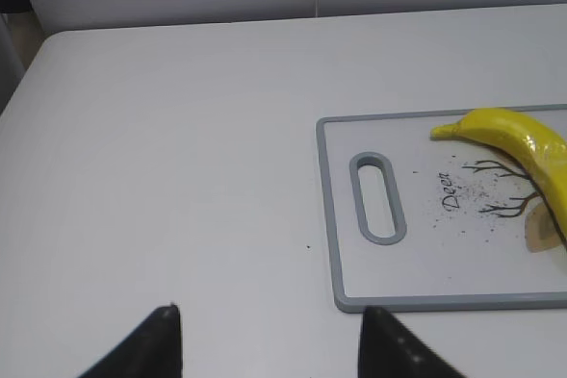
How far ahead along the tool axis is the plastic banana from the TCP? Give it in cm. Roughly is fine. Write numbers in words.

Thirty-two centimetres.

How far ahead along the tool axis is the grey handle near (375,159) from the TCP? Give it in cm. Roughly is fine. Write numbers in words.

Thirty-six centimetres.

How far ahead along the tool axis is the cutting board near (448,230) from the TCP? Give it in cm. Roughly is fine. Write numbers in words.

Twenty-eight centimetres.

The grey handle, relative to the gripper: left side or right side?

Right.

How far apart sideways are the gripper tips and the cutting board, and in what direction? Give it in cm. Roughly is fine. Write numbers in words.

Right: sixteen centimetres.

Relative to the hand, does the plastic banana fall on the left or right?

Right.

